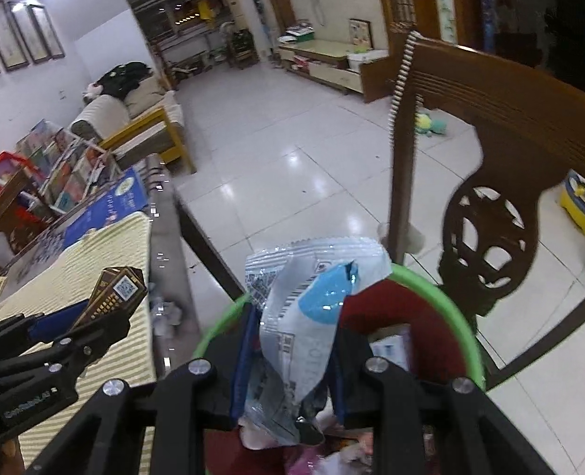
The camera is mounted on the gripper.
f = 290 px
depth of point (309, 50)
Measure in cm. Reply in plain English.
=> It's roughly 256 cm from the lens.
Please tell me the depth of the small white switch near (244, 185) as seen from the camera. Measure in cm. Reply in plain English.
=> I don't see the small white switch anywhere in the frame.
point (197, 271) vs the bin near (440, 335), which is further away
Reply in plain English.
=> Point (197, 271) lies farther out.
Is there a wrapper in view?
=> Yes.
